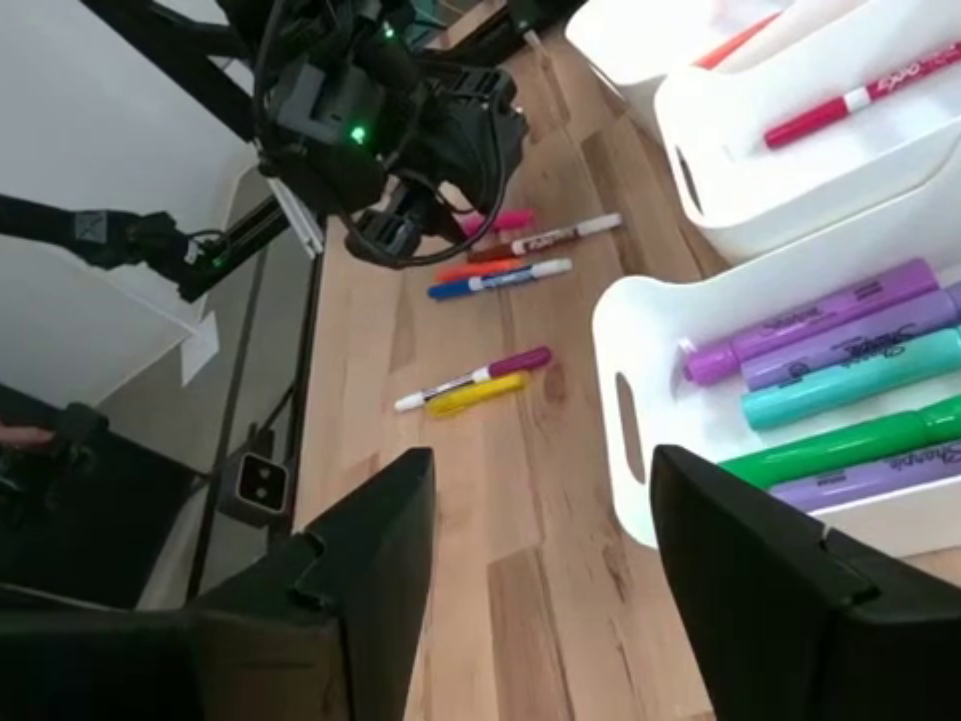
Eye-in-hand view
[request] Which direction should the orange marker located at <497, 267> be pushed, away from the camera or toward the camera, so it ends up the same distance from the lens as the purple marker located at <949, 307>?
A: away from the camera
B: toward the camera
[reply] B: toward the camera
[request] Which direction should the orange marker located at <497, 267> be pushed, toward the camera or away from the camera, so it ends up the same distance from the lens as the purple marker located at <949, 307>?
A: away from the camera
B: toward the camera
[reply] B: toward the camera
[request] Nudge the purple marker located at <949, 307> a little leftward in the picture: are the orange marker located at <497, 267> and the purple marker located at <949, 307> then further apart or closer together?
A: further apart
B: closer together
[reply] B: closer together
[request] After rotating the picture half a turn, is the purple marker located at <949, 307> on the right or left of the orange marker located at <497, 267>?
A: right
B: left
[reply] B: left
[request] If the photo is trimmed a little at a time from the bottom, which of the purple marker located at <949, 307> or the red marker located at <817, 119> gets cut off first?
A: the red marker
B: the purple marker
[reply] B: the purple marker
